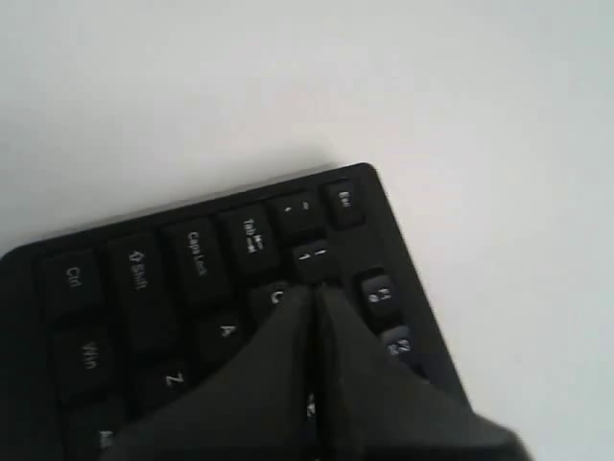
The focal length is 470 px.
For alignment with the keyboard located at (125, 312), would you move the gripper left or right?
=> left
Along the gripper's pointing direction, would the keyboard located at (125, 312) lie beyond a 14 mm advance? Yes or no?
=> yes
